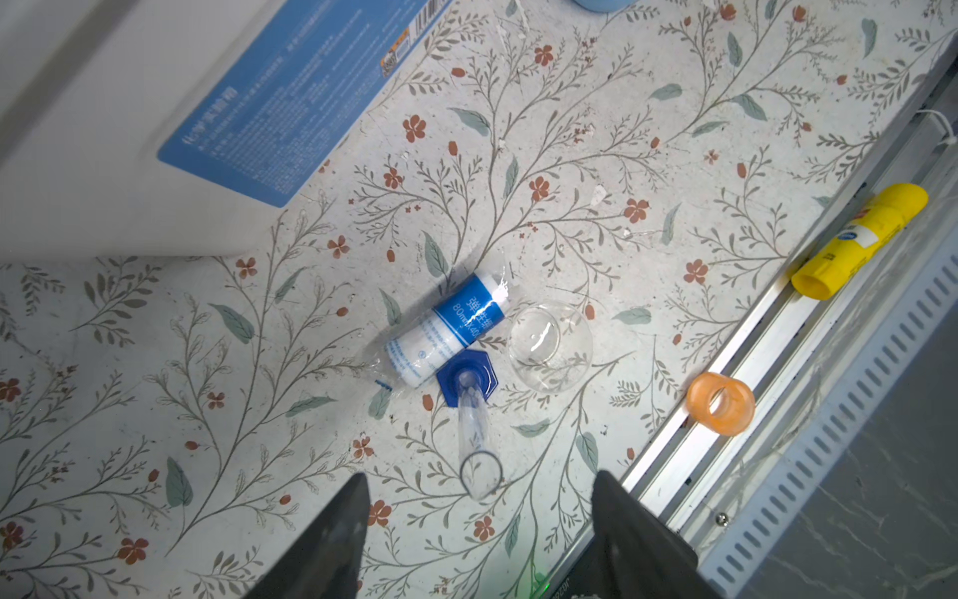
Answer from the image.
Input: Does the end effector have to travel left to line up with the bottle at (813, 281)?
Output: No
